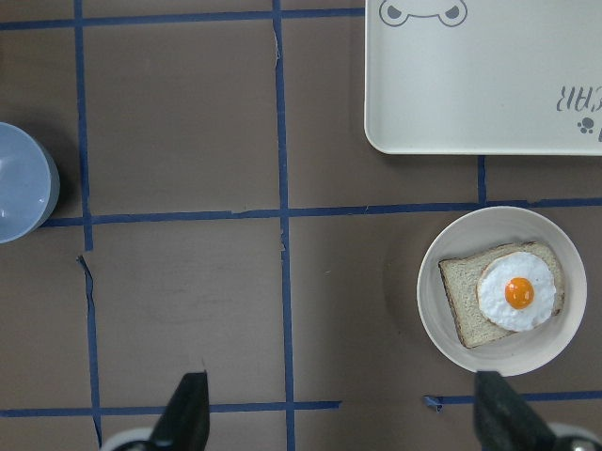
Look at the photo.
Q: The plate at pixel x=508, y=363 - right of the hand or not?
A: Yep
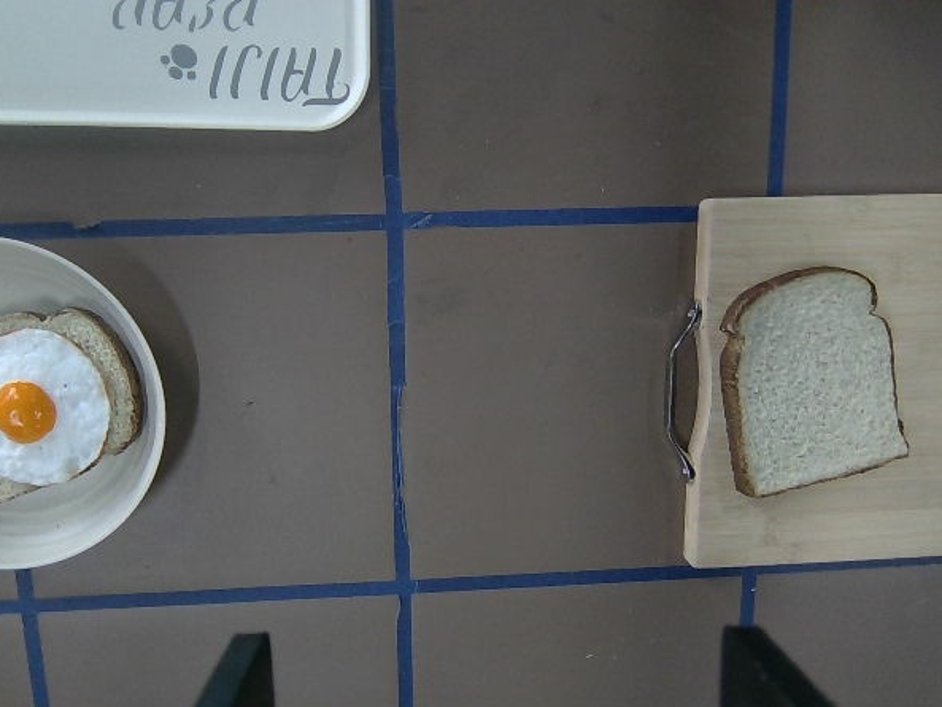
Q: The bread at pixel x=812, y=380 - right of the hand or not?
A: Yep
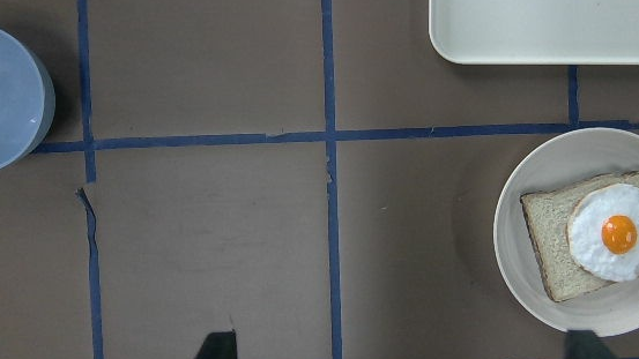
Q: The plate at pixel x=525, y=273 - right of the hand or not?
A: Yep
